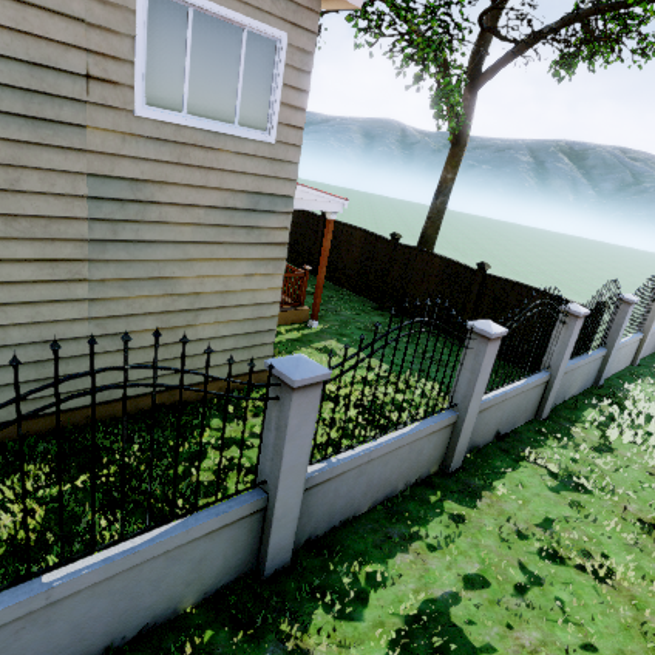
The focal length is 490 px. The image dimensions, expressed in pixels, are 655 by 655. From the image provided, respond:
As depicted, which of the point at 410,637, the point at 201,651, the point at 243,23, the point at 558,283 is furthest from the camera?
the point at 558,283

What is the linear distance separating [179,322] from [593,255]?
1870 inches

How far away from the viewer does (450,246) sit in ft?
107

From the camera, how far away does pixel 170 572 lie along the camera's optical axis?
4283 mm

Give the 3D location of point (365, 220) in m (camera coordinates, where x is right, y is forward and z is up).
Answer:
(3.02, 37.25, 7.93)

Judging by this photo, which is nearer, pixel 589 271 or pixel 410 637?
pixel 410 637

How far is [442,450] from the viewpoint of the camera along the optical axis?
7.13 metres

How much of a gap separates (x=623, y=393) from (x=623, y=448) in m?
3.14

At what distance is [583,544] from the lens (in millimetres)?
6175

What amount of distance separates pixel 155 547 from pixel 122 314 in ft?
12.0

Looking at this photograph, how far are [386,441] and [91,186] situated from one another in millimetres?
4571

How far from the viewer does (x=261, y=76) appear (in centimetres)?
701

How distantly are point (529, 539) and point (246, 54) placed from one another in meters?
7.34

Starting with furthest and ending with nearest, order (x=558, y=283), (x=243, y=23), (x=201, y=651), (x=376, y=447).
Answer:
(x=558, y=283) > (x=243, y=23) > (x=376, y=447) > (x=201, y=651)

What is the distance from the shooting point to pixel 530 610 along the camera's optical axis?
5051 millimetres

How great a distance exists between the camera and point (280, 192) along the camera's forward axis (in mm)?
7796

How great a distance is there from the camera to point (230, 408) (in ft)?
26.3

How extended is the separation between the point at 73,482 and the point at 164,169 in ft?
13.0

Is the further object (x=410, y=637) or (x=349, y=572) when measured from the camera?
(x=349, y=572)

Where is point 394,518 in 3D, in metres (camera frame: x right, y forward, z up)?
(0.88, 6.12, -2.44)

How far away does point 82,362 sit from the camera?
674 centimetres

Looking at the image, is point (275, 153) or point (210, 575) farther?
point (275, 153)

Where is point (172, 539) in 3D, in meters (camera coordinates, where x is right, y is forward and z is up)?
(-1.26, 4.13, -1.76)
